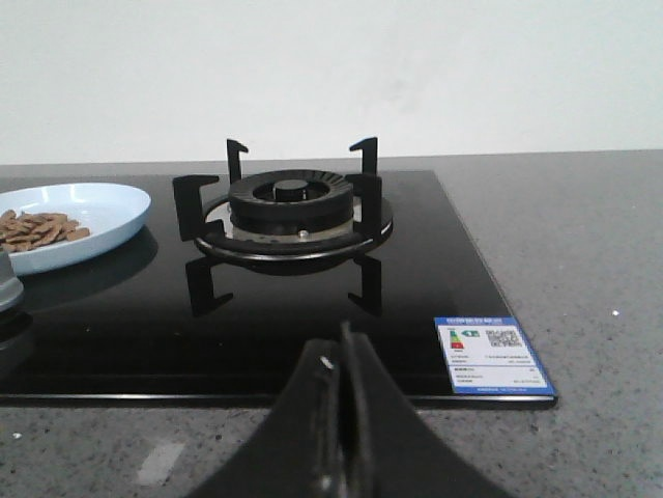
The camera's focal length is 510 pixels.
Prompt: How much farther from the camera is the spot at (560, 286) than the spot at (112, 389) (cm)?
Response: Around 9.3 centimetres

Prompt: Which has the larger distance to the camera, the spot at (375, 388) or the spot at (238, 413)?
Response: The spot at (238, 413)

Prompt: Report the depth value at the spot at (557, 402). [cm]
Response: Around 23.8 centimetres

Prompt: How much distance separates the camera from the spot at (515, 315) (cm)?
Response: Around 30.3 centimetres

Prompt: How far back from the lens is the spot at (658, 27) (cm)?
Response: Around 63.3 centimetres

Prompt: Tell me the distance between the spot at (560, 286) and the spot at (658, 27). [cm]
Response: Around 48.3 centimetres

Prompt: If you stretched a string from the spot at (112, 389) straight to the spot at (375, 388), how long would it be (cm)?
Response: Around 20.2 centimetres

